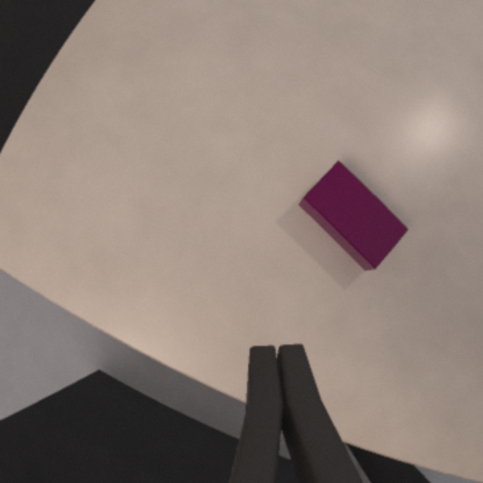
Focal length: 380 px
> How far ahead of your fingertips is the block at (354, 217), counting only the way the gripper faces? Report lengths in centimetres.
About 16.2 centimetres along the axis.
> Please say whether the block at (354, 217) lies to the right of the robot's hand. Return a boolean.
True
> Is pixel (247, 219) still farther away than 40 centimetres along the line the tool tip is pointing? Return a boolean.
False
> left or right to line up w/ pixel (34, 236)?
Hmm, left.
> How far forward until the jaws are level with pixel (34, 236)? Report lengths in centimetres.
That'd be 19.6 centimetres.
